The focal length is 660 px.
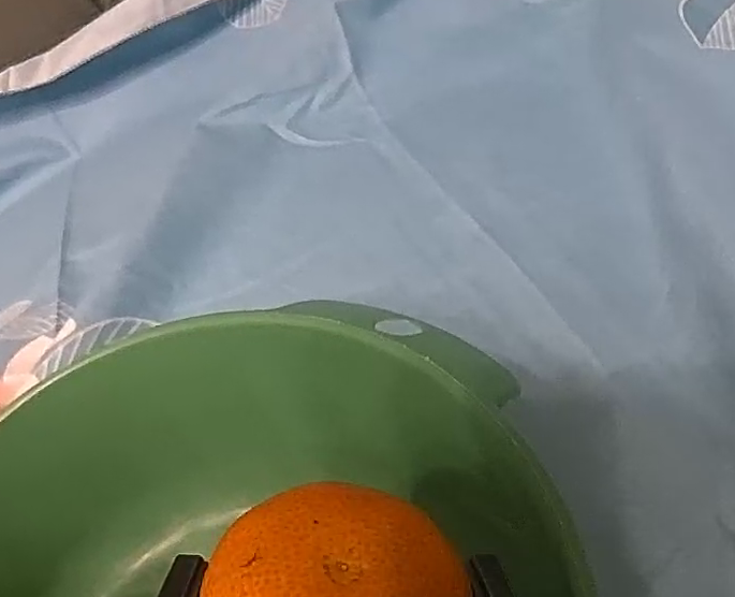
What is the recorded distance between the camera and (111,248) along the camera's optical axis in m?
0.37

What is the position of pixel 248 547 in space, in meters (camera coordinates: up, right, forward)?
(-0.037, -0.018, 0.094)

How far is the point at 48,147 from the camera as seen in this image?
1.691 feet

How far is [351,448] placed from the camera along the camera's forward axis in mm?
183

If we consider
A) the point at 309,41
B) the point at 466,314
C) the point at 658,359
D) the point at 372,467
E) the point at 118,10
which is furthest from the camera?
the point at 118,10

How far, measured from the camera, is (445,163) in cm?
34.3

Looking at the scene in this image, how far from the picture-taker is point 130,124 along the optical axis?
50.7 cm

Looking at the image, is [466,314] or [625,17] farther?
[625,17]

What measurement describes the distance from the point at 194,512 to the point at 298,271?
133 millimetres

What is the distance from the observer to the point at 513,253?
0.28m

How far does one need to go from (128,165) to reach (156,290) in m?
0.18

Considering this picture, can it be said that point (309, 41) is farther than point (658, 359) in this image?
Yes

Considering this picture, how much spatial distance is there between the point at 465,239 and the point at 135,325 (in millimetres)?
156

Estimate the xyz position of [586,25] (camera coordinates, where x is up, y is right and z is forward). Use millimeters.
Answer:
(193, 150, 414)

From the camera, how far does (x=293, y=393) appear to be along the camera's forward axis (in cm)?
18.3

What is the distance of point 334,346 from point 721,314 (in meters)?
0.15

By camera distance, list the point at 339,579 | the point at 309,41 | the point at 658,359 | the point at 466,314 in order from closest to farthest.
the point at 339,579, the point at 658,359, the point at 466,314, the point at 309,41

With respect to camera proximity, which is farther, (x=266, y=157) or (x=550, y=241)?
(x=266, y=157)

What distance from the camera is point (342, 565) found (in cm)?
8.8

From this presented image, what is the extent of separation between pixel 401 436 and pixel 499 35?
359 millimetres

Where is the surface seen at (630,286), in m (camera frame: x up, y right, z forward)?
(0.007, 0.103, 0.247)

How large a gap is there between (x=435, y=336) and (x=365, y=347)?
0.02 meters

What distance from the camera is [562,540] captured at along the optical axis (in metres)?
0.11
